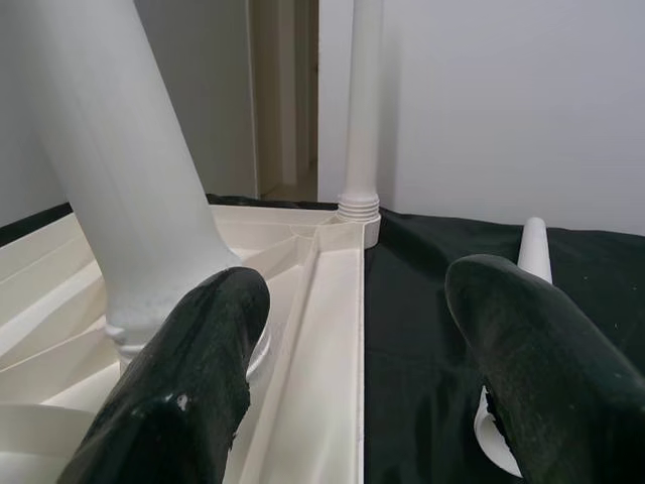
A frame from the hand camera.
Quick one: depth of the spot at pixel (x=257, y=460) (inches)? 7.3in.
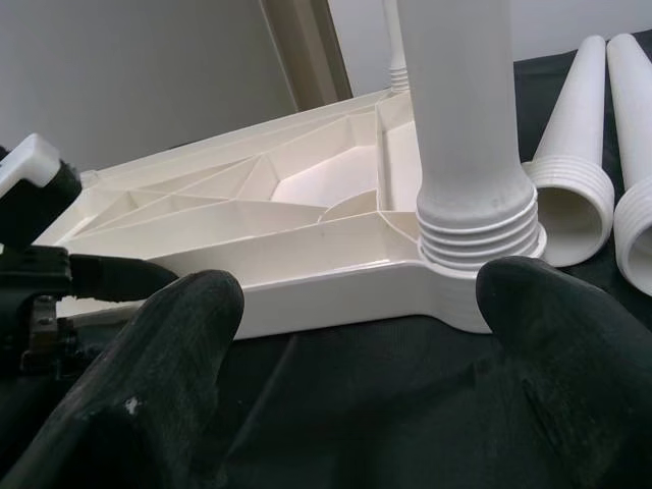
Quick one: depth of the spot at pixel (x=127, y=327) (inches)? 3.0in.
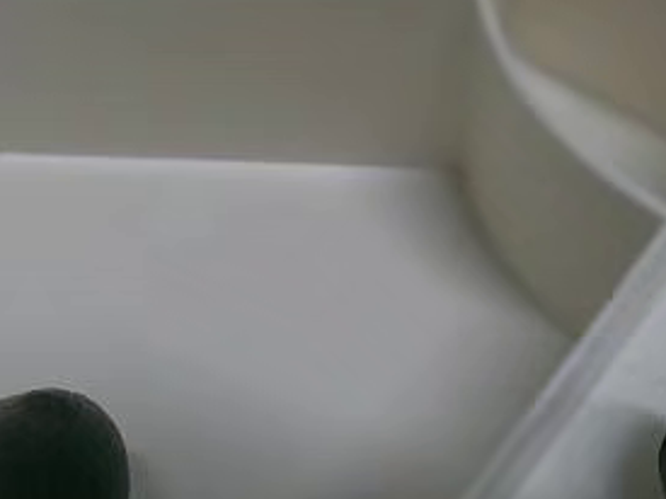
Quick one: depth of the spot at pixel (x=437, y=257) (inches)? 5.1in.
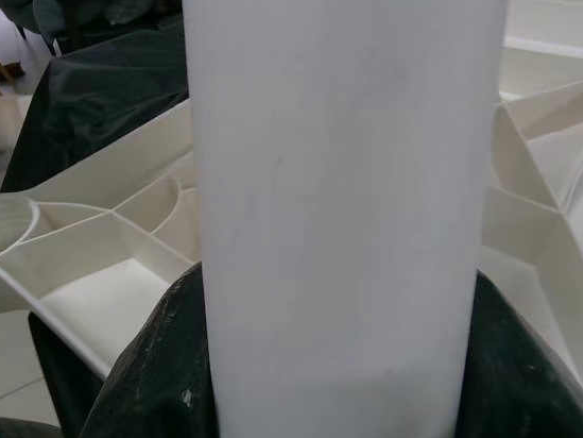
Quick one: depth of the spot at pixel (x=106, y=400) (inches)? 2.3in.
